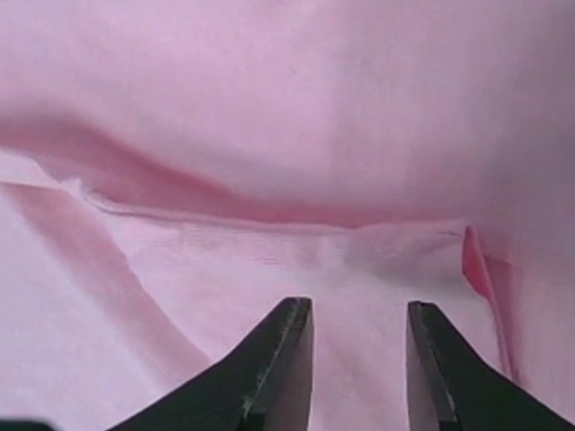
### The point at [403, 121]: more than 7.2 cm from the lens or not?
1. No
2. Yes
2. Yes

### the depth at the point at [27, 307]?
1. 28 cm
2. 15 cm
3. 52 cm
1. 28 cm

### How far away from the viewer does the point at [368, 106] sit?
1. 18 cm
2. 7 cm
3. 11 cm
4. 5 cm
1. 18 cm

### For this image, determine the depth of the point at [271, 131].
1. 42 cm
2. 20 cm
2. 20 cm

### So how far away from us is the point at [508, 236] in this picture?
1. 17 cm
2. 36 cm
1. 17 cm

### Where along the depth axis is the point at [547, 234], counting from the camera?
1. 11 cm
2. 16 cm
2. 16 cm

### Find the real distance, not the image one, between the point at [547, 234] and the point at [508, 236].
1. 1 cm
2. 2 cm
1. 1 cm

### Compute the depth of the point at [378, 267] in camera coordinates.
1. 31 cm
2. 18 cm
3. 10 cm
2. 18 cm

